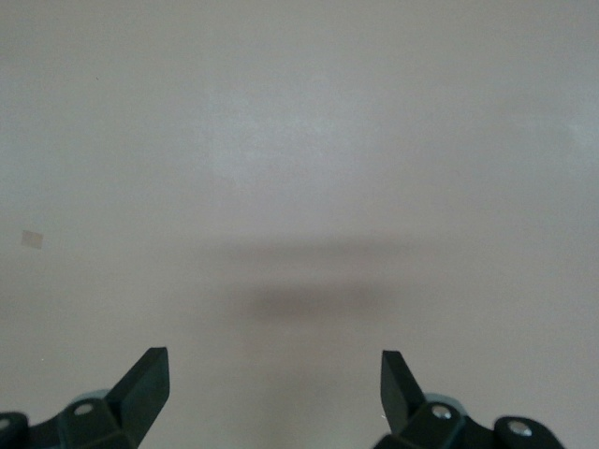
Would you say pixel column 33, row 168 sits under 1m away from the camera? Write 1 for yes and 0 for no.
1

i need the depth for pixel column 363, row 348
0.582m.

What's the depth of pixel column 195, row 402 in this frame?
0.584m.

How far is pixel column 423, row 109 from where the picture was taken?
0.541m.

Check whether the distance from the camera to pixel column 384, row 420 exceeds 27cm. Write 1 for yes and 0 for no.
1

